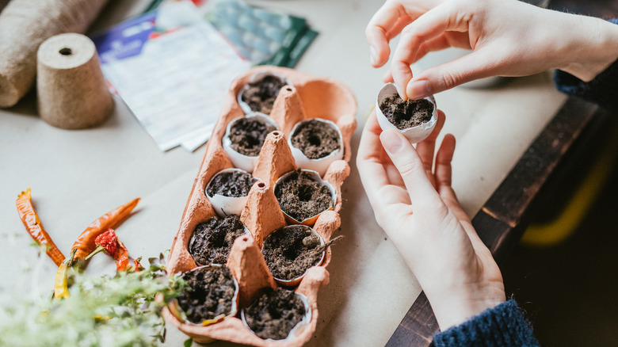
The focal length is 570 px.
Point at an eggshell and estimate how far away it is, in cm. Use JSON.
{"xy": [409, 131], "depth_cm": 39.0}
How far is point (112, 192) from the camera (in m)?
0.46
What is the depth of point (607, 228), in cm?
56.0
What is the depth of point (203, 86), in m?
0.54
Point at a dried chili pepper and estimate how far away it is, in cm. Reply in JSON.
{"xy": [36, 226], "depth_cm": 42.1}
